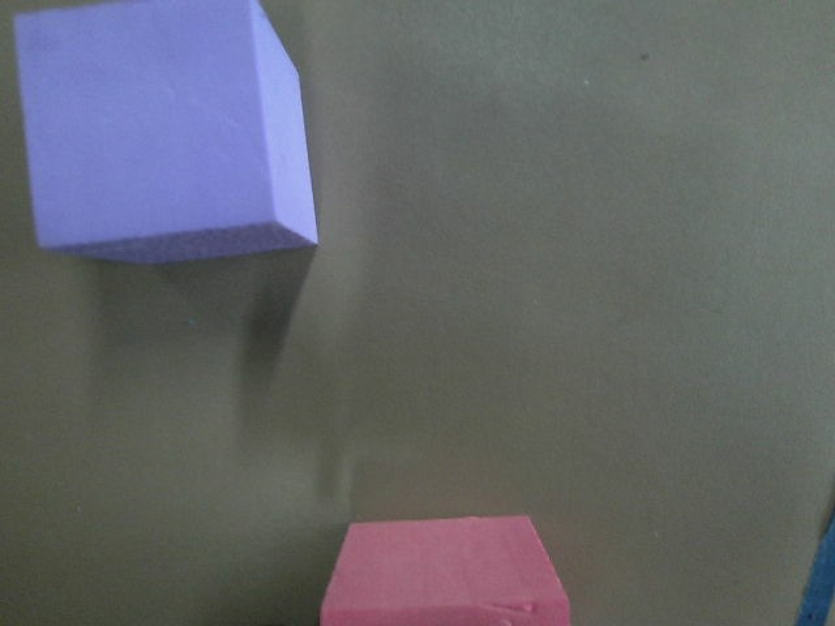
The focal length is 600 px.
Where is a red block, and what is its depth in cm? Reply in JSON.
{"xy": [444, 573], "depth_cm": 16.9}
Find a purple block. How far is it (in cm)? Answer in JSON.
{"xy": [158, 125], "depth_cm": 14.7}
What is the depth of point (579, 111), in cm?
20.7
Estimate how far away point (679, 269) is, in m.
0.207
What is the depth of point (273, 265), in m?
0.208
